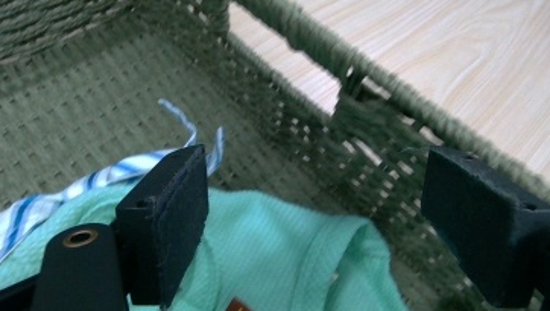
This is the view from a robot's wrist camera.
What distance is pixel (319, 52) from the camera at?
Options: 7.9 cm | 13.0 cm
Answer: 13.0 cm
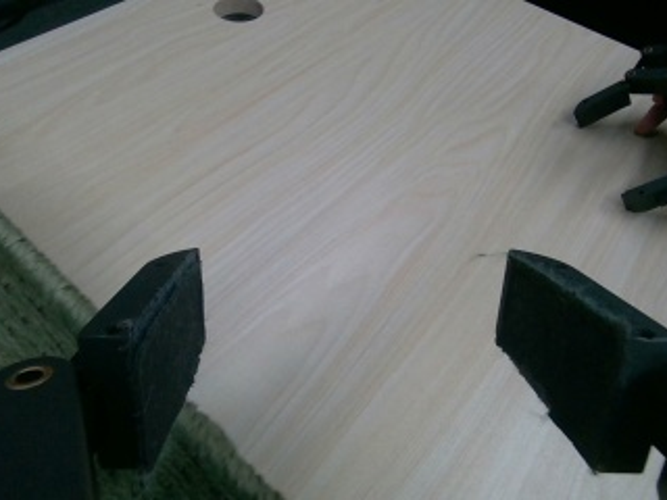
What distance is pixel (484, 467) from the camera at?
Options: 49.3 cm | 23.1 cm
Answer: 23.1 cm
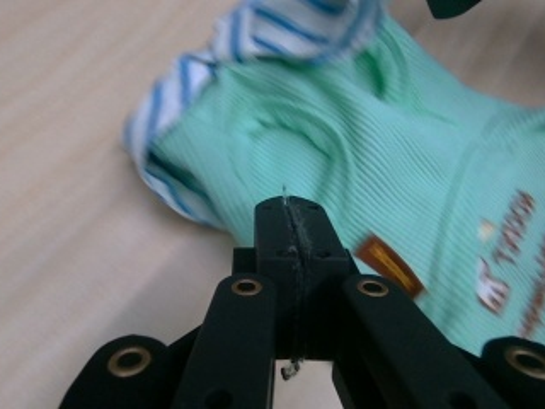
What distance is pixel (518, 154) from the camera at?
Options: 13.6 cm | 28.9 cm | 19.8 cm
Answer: 19.8 cm
